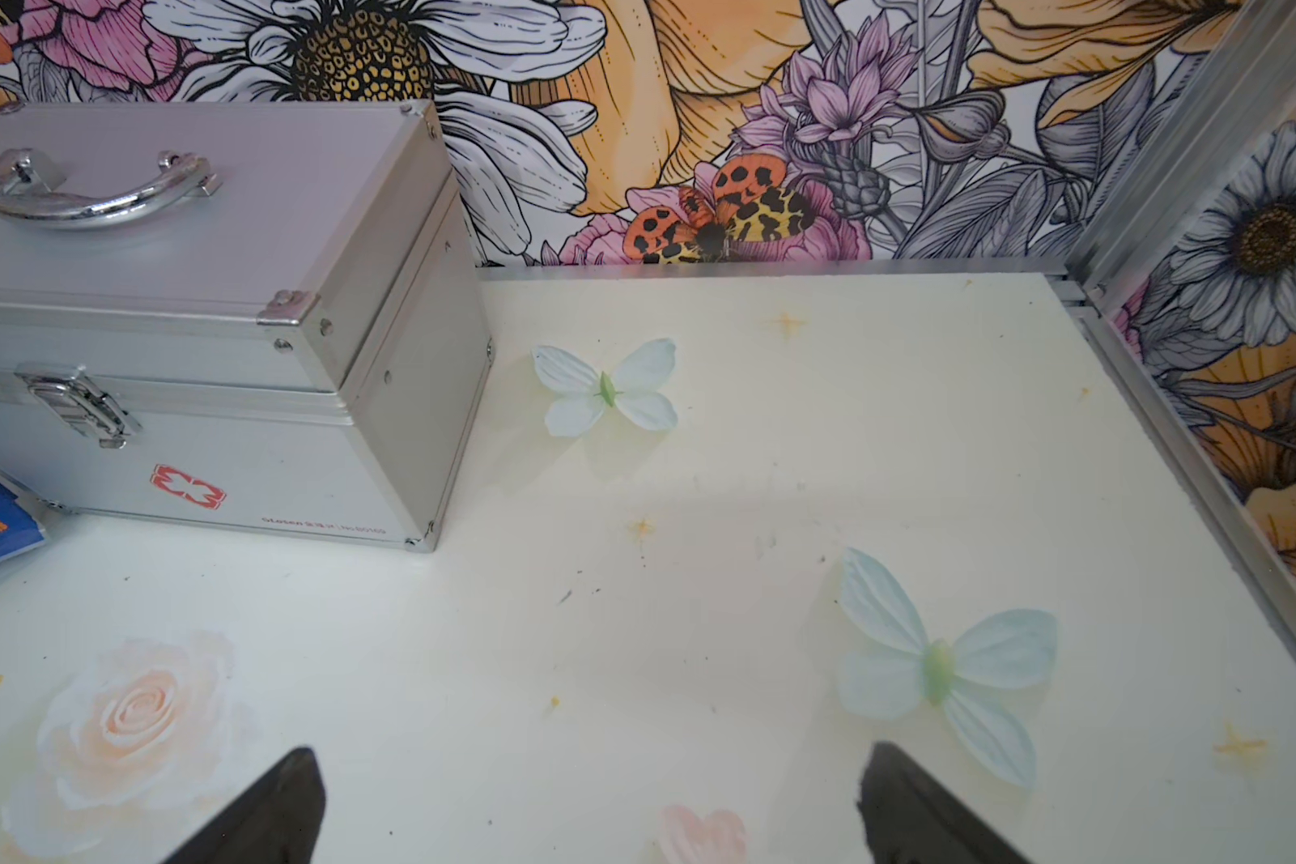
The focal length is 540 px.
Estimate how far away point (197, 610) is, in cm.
30.3
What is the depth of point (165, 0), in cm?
34.5
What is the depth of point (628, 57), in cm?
36.0
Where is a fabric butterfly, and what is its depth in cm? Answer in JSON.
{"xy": [753, 210], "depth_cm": 44.1}
